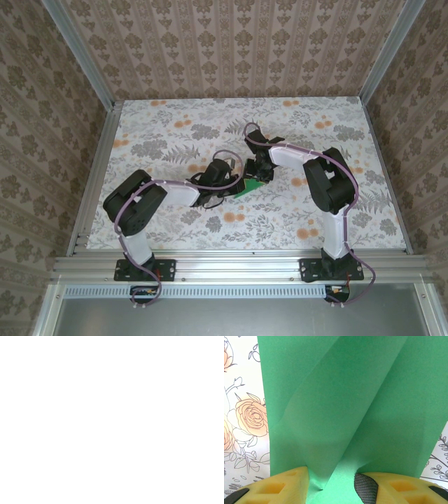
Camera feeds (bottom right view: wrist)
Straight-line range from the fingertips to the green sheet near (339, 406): 5 centimeters.
